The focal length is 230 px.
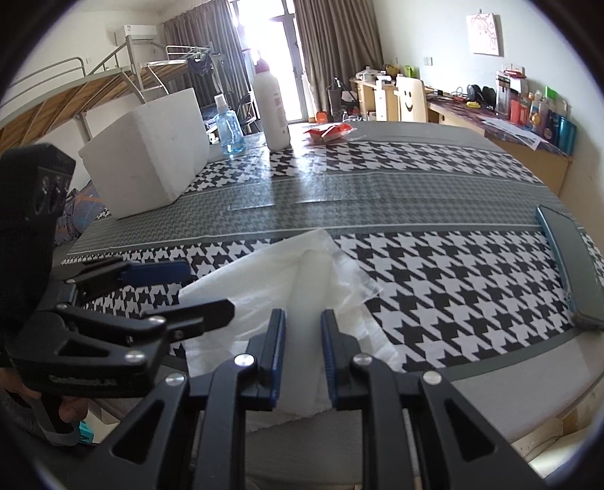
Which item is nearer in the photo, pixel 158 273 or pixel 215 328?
pixel 215 328

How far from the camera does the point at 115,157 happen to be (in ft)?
0.764

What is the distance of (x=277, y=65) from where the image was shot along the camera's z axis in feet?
8.918

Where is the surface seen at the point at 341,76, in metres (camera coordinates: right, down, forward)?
(0.583, -2.728, 2.671)

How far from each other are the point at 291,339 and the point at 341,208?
143 millimetres

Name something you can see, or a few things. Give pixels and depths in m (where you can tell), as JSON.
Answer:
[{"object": "houndstooth tablecloth", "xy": [433, 271], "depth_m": 0.147}, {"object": "blue spray bottle", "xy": [228, 127], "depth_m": 0.383}, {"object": "pale rolled tube", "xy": [311, 286], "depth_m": 0.132}, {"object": "teal phone", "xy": [569, 264]}, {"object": "red packet", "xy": [330, 133], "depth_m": 0.343}, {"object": "white foam box", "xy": [147, 166], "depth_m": 0.250}]

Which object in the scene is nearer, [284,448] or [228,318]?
[284,448]

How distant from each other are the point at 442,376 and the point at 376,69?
388.8 centimetres

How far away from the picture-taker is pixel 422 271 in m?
0.150

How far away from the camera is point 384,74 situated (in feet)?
6.453

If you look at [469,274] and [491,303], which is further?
[469,274]

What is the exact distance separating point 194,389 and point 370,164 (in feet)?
0.989

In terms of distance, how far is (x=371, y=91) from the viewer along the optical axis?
6.297 ft

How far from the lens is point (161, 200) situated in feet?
0.961

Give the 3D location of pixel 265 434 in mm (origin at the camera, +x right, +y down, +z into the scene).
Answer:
(-19, 92, 93)

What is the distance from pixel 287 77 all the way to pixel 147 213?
3.790 metres

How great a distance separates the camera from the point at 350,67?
8.404ft

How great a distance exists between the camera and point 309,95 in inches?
120.09
